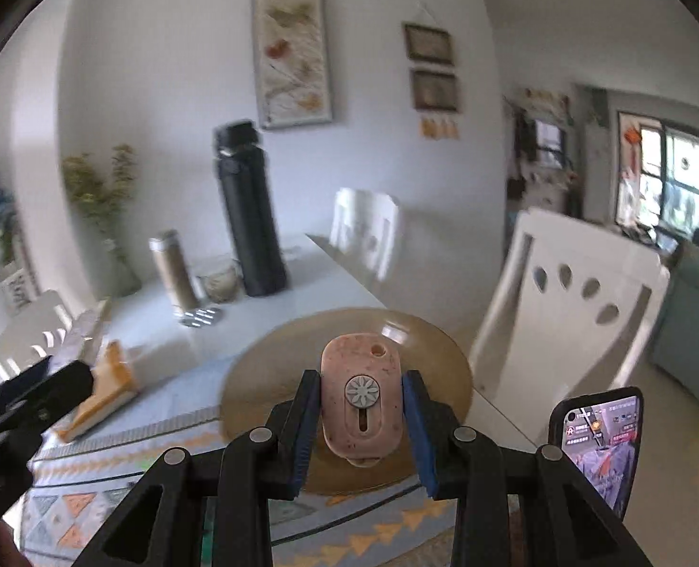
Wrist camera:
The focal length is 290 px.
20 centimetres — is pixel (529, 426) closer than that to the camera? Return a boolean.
False
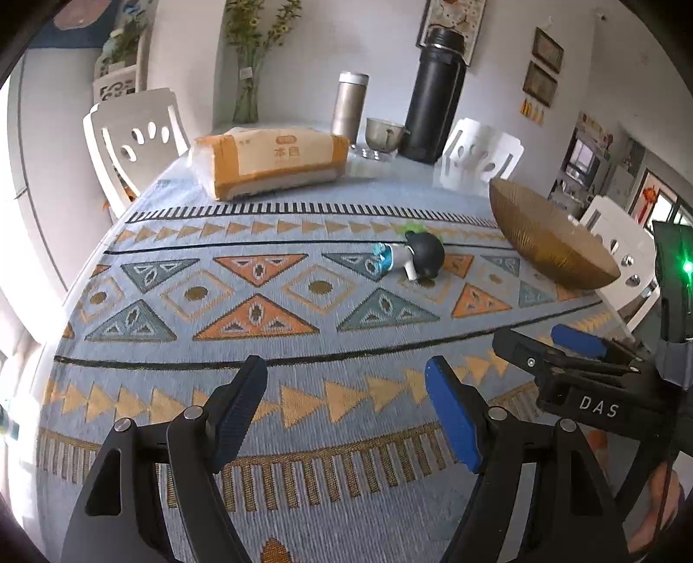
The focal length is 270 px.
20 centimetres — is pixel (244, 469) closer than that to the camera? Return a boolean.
True
